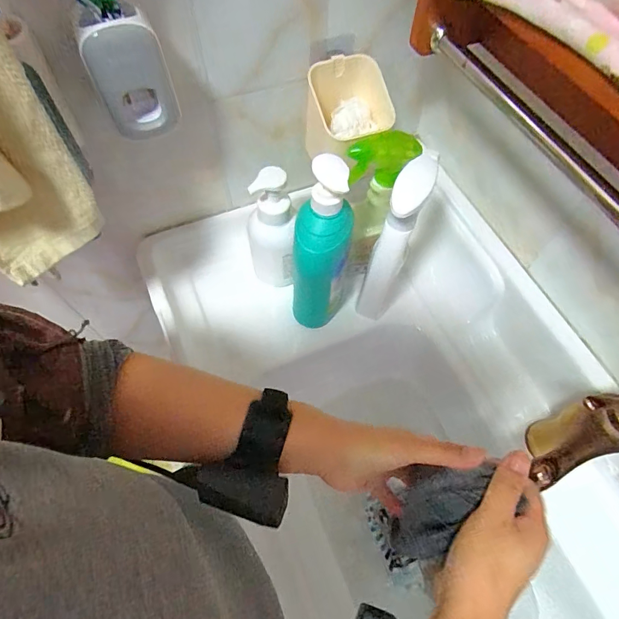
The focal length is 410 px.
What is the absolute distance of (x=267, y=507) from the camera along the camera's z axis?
0.308 m

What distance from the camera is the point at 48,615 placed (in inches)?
6.06

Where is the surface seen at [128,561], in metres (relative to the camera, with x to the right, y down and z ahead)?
(-0.082, 0.114, 0.186)

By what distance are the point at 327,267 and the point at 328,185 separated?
116 millimetres

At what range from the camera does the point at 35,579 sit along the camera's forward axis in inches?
6.21

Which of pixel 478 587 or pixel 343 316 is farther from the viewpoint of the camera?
pixel 343 316

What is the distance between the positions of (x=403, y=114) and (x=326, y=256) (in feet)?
1.038

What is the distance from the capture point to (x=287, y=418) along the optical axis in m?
0.335

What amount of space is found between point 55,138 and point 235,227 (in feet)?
1.112

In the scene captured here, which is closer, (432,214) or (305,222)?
(305,222)

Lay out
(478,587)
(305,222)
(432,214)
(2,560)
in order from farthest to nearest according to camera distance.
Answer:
(432,214) → (305,222) → (478,587) → (2,560)

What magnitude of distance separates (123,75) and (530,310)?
0.557 metres

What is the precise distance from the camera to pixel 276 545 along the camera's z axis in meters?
0.558

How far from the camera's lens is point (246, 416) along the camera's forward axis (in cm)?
33.3

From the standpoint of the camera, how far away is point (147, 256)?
63.4cm

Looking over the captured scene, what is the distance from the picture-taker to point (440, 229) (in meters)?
0.630

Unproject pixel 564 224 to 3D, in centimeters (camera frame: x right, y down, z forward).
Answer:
(31.4, -10.4, 50.3)

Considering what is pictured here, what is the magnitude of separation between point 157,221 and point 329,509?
50.7 centimetres

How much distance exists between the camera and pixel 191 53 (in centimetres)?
47.0

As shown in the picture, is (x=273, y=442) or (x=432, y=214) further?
(x=432, y=214)

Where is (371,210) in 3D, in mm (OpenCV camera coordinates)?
(87, -138, 576)

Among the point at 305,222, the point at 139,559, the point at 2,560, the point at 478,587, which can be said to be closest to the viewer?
the point at 2,560

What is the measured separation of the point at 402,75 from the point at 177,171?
0.349 metres
